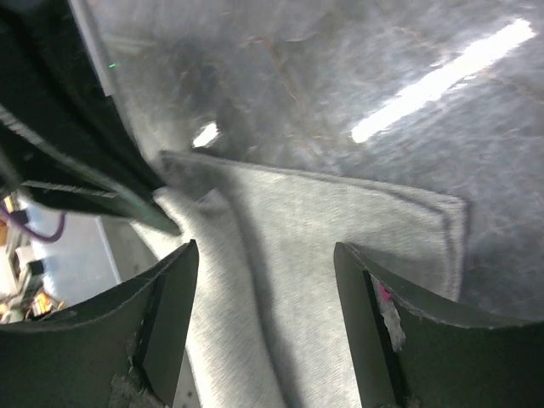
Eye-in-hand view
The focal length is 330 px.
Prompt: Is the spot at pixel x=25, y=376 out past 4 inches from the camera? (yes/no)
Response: no

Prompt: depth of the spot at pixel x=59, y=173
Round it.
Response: ~7 inches

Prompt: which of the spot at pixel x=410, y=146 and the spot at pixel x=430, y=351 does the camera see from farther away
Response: the spot at pixel x=410, y=146

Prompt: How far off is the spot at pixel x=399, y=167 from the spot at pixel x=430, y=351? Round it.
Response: ~3 inches

